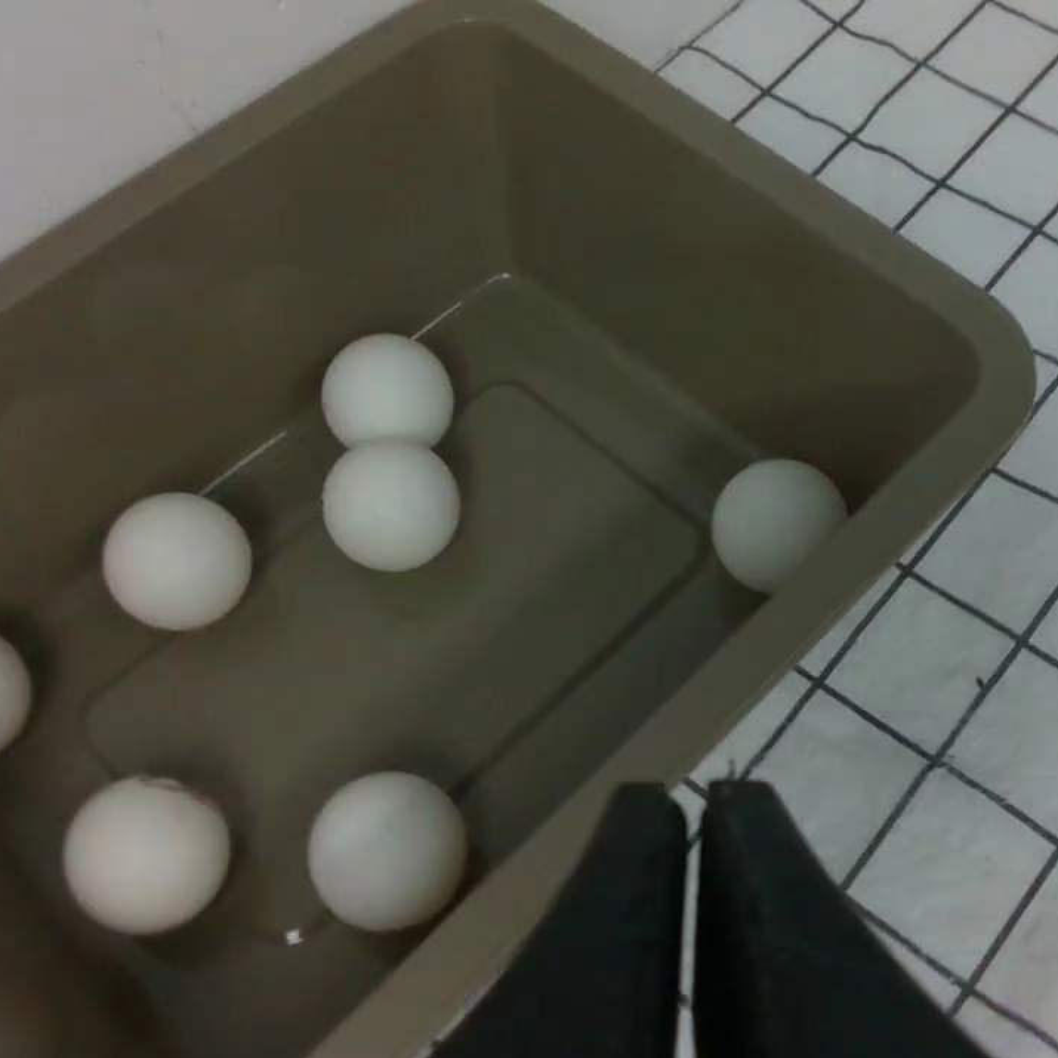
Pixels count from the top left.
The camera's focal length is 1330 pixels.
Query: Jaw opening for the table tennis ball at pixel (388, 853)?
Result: 40 millimeters
